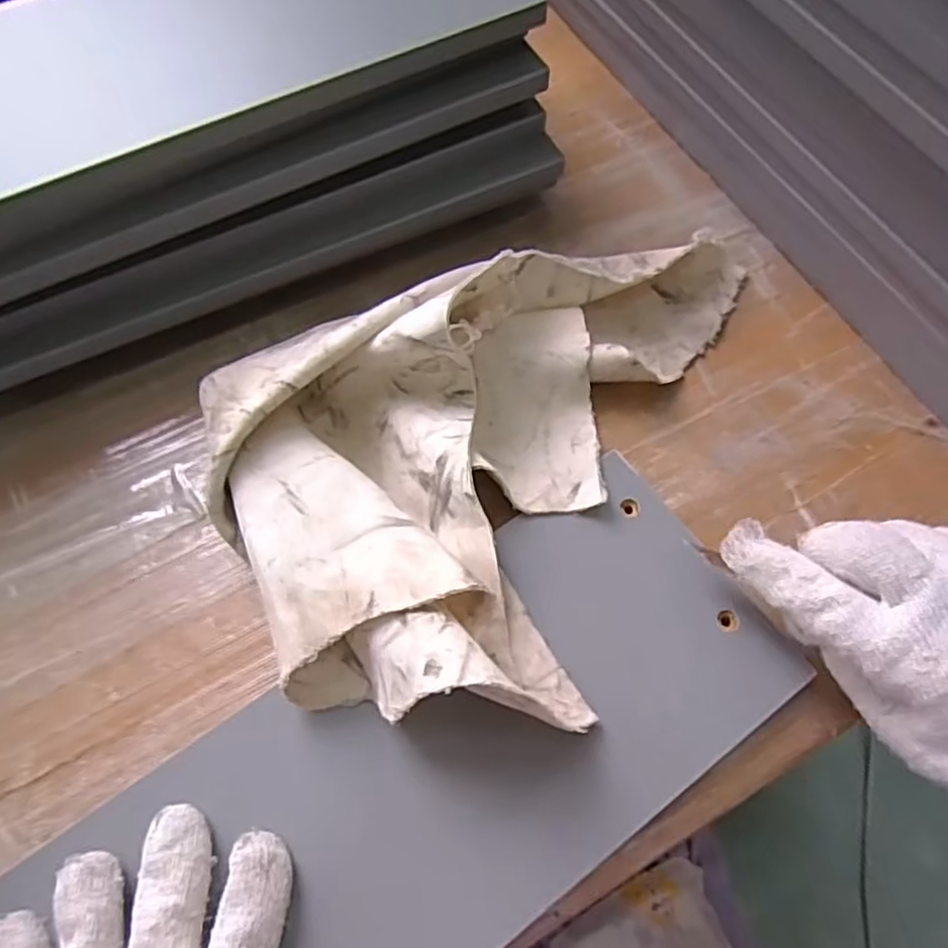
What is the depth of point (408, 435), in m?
0.285
